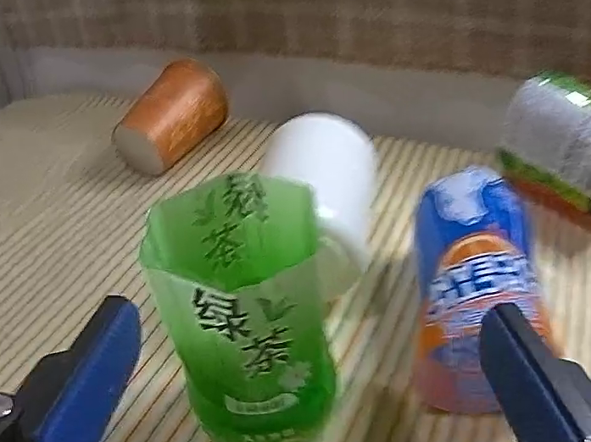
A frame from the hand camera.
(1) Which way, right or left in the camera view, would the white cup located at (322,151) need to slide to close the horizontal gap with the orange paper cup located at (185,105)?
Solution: Left.
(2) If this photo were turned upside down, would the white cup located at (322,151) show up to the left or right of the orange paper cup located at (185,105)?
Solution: Left.
